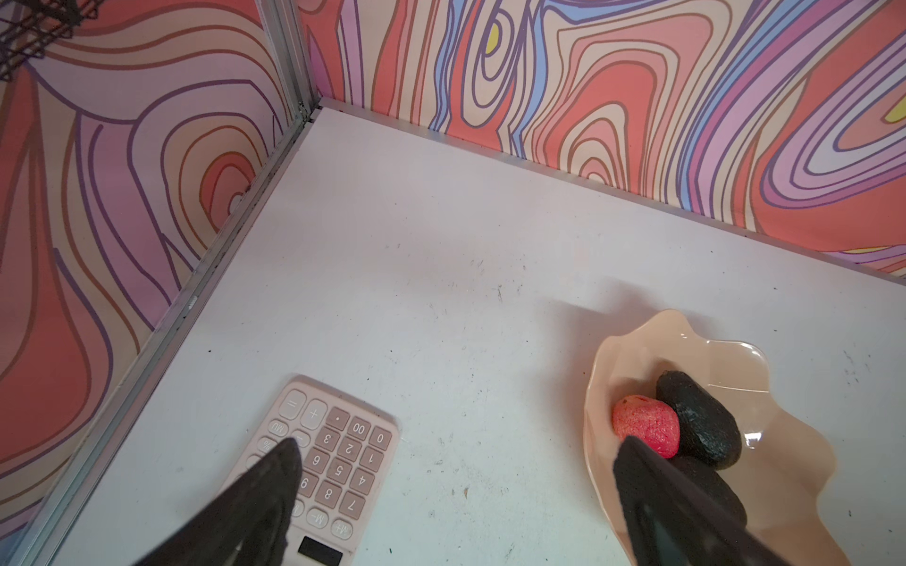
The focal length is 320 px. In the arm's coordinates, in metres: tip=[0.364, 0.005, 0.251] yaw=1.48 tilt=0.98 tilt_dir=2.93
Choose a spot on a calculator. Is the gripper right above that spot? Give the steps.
Calculator: pixel (347, 435)
Going straight down, the gripper lands at: (408, 464)
Error right in the picture ≈ -0.057 m
Error up in the picture ≈ 0.023 m
Picture right, in the arm's axes = (cos(yaw), sin(yaw)) = (cos(1.48), sin(1.48)) = (0.091, 0.996)
Picture up, in the arm's axes = (-sin(yaw), cos(yaw)) = (-0.996, 0.091)
Move = error right · picture right + error up · picture up = -0.057 · (0.091, 0.996) + 0.023 · (-0.996, 0.091) = (-0.028, -0.055) m
Goal = tip + move = (0.364, 0.005) + (-0.028, -0.055) = (0.336, -0.050) m
Length of the move = √((-0.028)² + (-0.055)²) = 0.062 m
Lined up (within 0.02 m)? 0.062 ≥ 0.02, so no
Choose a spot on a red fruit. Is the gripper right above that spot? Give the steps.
Red fruit: pixel (643, 417)
Going straight down, the gripper lands at: (408, 464)
Error right in the picture ≈ 0.216 m
Error up in the picture ≈ 0.034 m
Picture right, in the arm's axes = (cos(yaw), sin(yaw)) = (cos(1.48), sin(1.48)) = (0.091, 0.996)
Picture up, in the arm's axes = (-sin(yaw), cos(yaw)) = (-0.996, 0.091)
Move = error right · picture right + error up · picture up = 0.216 · (0.091, 0.996) + 0.034 · (-0.996, 0.091) = (-0.014, 0.218) m
Goal = tip + move = (0.364, 0.005) + (-0.014, 0.218) = (0.350, 0.223) m
Length of the move = √((-0.014)² + 0.218²) = 0.218 m
Lined up (within 0.02 m)? 0.218 ≥ 0.02, so no
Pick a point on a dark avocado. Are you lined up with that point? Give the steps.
Dark avocado: pixel (709, 431)
Going straight down, the gripper lands at: (408, 464)
Error right in the picture ≈ 0.284 m
Error up in the picture ≈ 0.022 m
Picture right, in the arm's axes = (cos(yaw), sin(yaw)) = (cos(1.48), sin(1.48)) = (0.091, 0.996)
Picture up, in the arm's axes = (-sin(yaw), cos(yaw)) = (-0.996, 0.091)
Move = error right · picture right + error up · picture up = 0.284 · (0.091, 0.996) + 0.022 · (-0.996, 0.091) = (0.004, 0.285) m
Goal = tip + move = (0.364, 0.005) + (0.004, 0.285) = (0.368, 0.290) m
Length of the move = √(0.004² + 0.285²) = 0.285 m
Lined up (within 0.02 m)? 0.285 ≥ 0.02, so no
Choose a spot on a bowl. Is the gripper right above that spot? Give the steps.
Bowl: pixel (781, 472)
Going straight down, the gripper lands at: (408, 464)
Error right in the picture ≈ 0.374 m
Error up in the picture ≈ -0.012 m
Picture right, in the arm's axes = (cos(yaw), sin(yaw)) = (cos(1.48), sin(1.48)) = (0.091, 0.996)
Picture up, in the arm's axes = (-sin(yaw), cos(yaw)) = (-0.996, 0.091)
Move = error right · picture right + error up · picture up = 0.374 · (0.091, 0.996) + (-0.012) · (-0.996, 0.091) = (0.046, 0.371) m
Goal = tip + move = (0.364, 0.005) + (0.046, 0.371) = (0.410, 0.376) m
Length of the move = √(0.046² + 0.371²) = 0.374 m
Lined up (within 0.02 m)? 0.374 ≥ 0.02, so no
